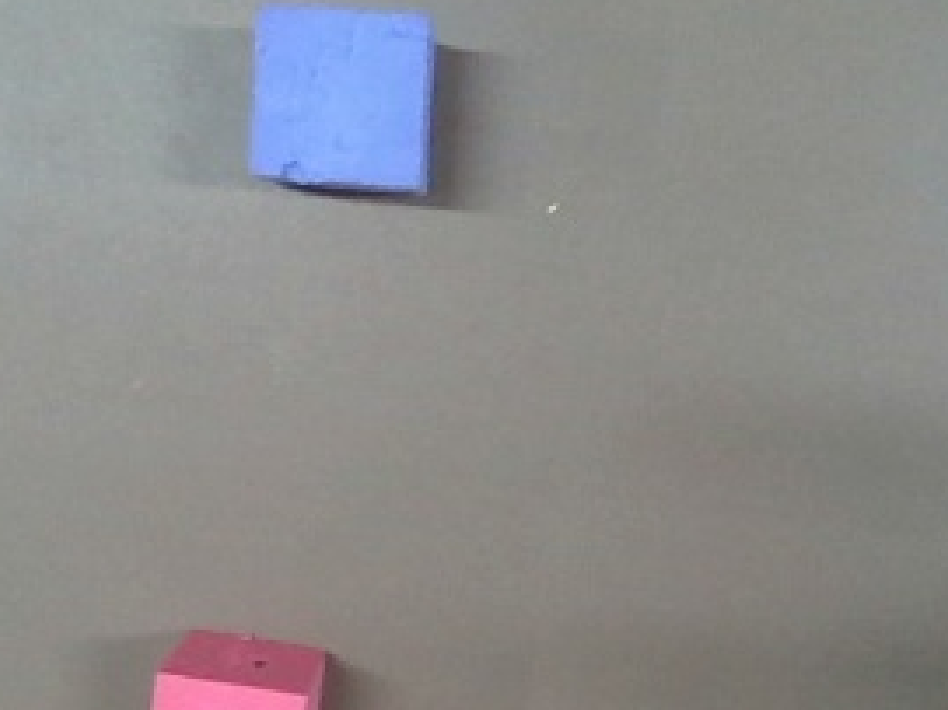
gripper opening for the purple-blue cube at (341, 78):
6 centimeters
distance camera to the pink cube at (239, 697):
53 centimeters
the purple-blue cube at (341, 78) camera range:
47 centimeters
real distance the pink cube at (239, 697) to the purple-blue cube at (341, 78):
23 centimeters
